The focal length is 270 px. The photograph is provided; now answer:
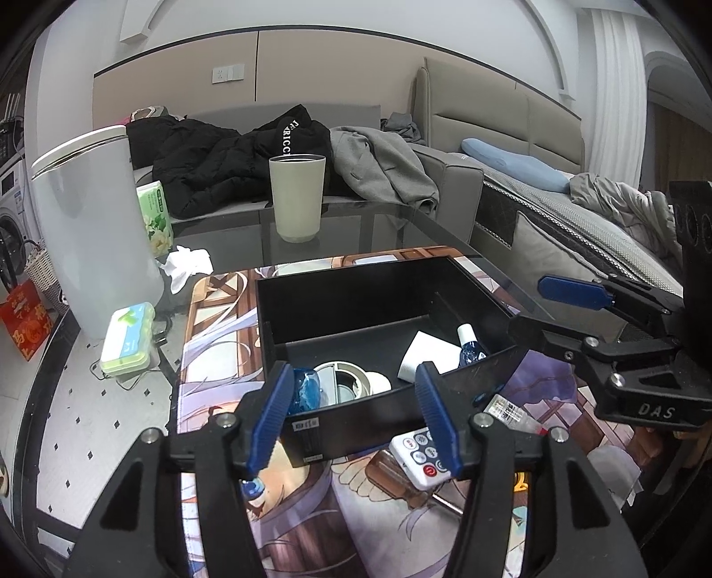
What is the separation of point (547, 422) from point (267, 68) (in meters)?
1.633

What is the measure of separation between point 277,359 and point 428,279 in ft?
0.515

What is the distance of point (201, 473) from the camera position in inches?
1.93

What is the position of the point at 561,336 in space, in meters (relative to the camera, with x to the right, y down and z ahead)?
(0.106, 0.021, 0.109)

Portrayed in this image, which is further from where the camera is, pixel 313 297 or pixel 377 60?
pixel 377 60

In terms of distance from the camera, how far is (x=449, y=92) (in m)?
1.152

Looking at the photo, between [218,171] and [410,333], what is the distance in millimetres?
783

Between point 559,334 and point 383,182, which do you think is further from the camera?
point 383,182

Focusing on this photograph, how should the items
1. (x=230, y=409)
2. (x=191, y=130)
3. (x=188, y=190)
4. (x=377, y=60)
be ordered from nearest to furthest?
(x=230, y=409), (x=188, y=190), (x=191, y=130), (x=377, y=60)

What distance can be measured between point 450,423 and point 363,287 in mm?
168

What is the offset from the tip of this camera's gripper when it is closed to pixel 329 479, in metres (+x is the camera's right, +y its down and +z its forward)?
(-0.016, 0.085, 0.018)

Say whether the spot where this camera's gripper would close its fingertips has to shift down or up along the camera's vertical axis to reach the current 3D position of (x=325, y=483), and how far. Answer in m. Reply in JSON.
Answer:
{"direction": "down", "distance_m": 0.087}

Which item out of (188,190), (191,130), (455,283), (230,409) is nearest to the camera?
(230,409)

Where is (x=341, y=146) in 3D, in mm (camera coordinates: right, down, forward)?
(-41, -481, 791)

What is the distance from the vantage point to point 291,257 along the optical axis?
38.0cm

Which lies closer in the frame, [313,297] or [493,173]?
[313,297]

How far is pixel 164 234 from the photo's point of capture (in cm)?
35.3

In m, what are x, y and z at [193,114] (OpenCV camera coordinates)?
(-0.805, -0.903, 0.964)

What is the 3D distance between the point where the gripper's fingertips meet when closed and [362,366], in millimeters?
99

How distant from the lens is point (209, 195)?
70.3 centimetres

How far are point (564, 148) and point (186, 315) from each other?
2588 mm

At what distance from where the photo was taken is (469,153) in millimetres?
1234

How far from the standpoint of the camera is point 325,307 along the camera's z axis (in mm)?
232

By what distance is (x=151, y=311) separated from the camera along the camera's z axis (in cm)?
21.9

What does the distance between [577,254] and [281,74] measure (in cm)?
149.6

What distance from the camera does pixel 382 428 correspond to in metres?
0.148

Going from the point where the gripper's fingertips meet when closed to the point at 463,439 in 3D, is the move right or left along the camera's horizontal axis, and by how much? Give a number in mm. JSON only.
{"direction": "right", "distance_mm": 32}
